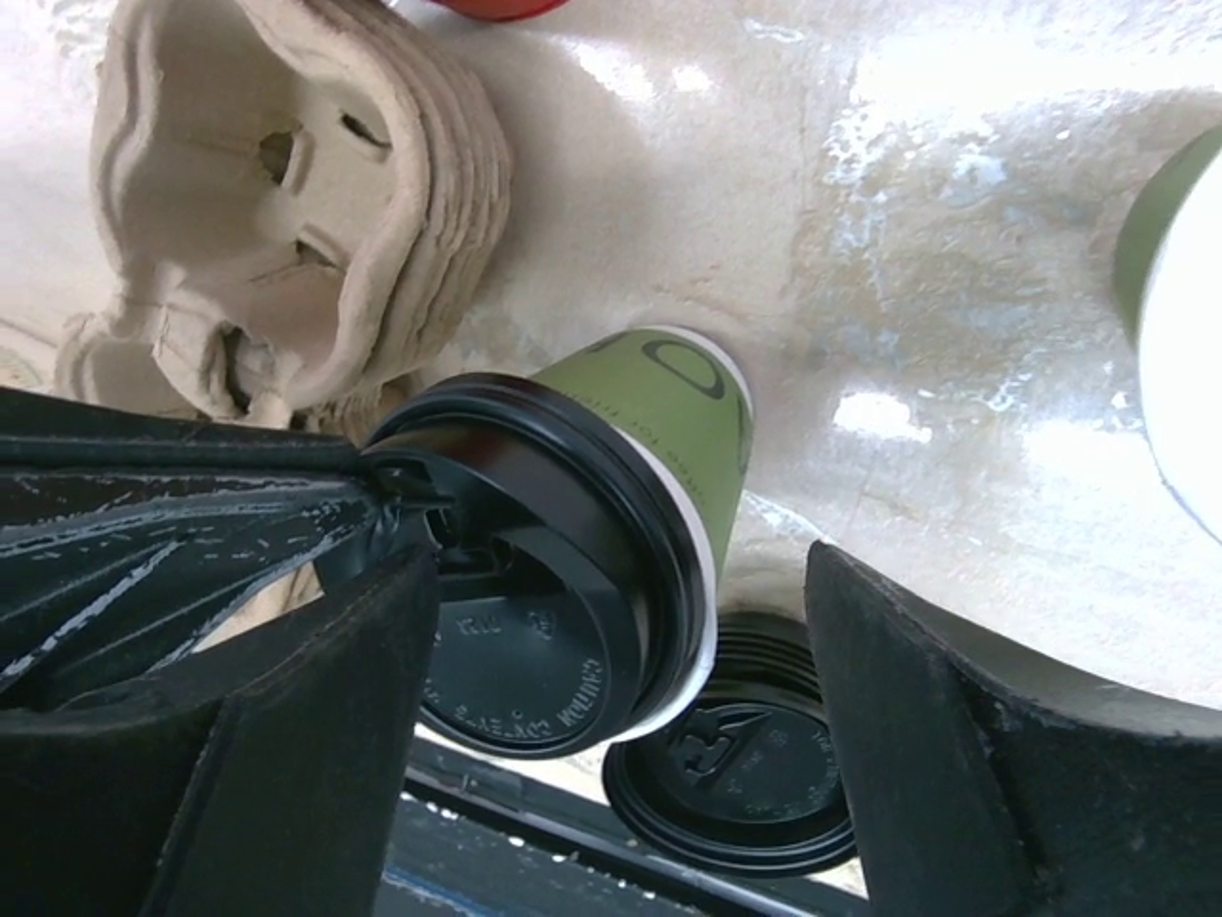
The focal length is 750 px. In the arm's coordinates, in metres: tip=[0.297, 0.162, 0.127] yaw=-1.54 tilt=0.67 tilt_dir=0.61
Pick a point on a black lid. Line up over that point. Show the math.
Black lid: at (569, 629)
Spot straight below the gripper: (619, 560)
Error right in the picture ≈ -0.005 m
Error up in the picture ≈ -0.010 m
Picture right, in the arm's axes = (cos(yaw), sin(yaw)) = (cos(-1.54), sin(-1.54)) = (0.031, -1.000)
Picture up, in the arm's axes = (-sin(yaw), cos(yaw)) = (1.000, 0.031)
Move = error right × picture right + error up × picture up = -0.005 × (0.031, -1.000) + (-0.010) × (1.000, 0.031) = (-0.010, 0.005) m
Goal = tip + move = (0.297, 0.162) + (-0.010, 0.005) = (0.287, 0.167) m
Length of the move = √((-0.010)² + 0.005²) = 0.011 m
Already lined up (within 0.02 m)? 0.011 < 0.02, so yes
